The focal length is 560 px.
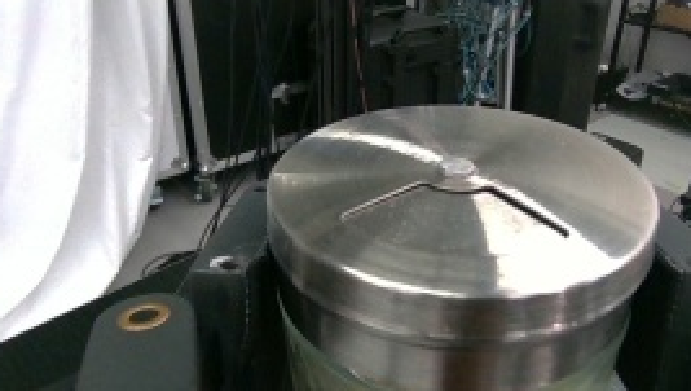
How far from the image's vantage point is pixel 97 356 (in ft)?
0.209

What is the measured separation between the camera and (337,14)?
1177 millimetres

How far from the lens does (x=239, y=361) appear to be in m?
0.077

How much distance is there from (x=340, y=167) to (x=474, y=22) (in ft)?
6.924

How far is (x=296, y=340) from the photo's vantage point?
3.16 inches

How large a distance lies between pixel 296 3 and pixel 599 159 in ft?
6.399

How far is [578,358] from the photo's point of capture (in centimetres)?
6.8

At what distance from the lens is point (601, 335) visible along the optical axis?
68 mm

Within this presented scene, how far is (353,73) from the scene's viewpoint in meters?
1.247

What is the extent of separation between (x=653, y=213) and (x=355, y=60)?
1197 millimetres

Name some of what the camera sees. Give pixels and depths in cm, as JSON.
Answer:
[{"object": "round brushed-steel lid", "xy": [464, 213], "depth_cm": 7.4}]

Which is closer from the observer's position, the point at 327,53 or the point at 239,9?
the point at 327,53

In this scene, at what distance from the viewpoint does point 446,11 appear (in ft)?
6.796

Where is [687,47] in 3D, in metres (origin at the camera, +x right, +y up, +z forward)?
(1.708, 0.738, 2.668)

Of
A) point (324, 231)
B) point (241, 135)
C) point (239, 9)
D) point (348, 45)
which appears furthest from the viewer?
point (241, 135)

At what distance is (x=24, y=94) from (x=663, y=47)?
2.809 m

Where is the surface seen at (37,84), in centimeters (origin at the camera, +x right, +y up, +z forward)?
(-78.1, 28.5, 147.8)
